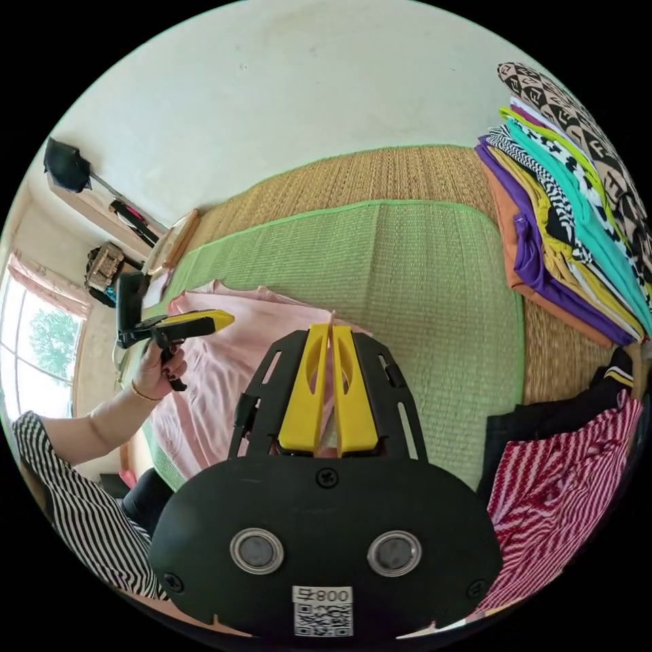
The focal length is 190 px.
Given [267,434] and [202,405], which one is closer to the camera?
[267,434]

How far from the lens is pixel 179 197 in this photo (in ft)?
1.998

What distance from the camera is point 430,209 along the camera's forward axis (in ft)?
0.809

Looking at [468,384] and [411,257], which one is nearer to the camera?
[468,384]

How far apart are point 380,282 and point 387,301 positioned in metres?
0.030

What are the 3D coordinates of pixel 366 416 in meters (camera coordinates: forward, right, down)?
(0.068, 0.015, 0.032)

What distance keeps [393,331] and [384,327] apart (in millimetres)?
13

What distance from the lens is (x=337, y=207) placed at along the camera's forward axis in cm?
32.7

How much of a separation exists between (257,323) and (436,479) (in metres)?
0.313

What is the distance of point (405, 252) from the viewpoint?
24.4 centimetres

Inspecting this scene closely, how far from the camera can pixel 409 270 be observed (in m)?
0.234

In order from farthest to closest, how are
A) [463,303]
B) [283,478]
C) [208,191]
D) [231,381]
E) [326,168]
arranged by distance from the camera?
[208,191], [326,168], [231,381], [463,303], [283,478]

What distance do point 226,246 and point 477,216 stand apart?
1.934ft

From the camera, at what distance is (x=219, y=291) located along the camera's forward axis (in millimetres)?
403

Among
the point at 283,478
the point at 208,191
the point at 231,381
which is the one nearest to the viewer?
the point at 283,478

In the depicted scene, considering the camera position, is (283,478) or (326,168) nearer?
(283,478)

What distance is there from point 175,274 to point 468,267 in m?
0.930

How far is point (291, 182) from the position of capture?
1.452ft

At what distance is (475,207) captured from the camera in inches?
8.53

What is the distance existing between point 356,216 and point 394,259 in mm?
122

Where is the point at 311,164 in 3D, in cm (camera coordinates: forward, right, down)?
(43.7, -5.0, -49.7)

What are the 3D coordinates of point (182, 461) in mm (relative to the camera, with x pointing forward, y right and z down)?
(280, -316, 280)

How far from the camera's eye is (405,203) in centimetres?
26.8
